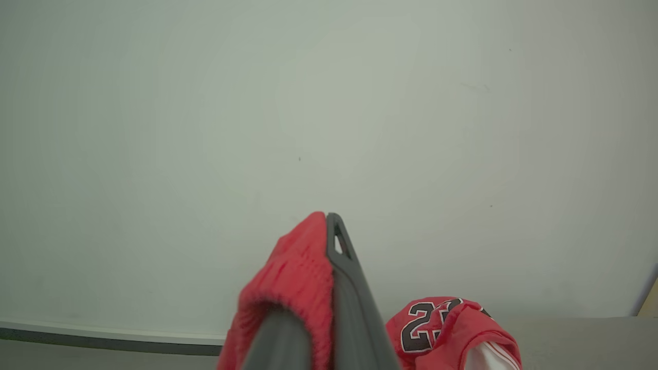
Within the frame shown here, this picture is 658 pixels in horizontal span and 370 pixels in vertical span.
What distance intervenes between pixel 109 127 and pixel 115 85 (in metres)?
0.09

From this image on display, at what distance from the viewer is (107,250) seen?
59.9 centimetres

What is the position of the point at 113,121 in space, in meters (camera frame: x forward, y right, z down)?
(0.526, -0.462, -0.181)

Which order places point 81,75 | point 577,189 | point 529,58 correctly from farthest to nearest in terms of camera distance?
point 577,189 > point 529,58 > point 81,75

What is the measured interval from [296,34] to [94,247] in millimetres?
688

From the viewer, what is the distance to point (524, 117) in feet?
2.02

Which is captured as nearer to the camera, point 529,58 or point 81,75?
point 81,75

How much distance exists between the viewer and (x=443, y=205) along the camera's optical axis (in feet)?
2.15

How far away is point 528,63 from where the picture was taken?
22.84 inches

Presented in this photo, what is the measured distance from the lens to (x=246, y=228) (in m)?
0.62

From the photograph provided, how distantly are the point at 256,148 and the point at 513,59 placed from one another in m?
0.64

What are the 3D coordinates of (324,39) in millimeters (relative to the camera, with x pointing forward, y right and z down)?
(526, -7, -352)

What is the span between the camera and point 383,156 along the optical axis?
0.61m

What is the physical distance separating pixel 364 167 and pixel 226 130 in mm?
326

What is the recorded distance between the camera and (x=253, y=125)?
559 millimetres

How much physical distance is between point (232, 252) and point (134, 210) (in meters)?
0.24

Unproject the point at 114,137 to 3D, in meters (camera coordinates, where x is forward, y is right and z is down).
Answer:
(0.535, -0.465, -0.148)

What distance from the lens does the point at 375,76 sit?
0.56m

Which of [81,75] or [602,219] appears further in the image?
[602,219]

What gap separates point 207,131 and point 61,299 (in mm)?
600

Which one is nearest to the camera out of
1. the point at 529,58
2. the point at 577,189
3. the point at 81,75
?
the point at 81,75

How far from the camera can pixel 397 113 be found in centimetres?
58.2

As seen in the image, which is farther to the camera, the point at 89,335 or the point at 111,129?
the point at 89,335
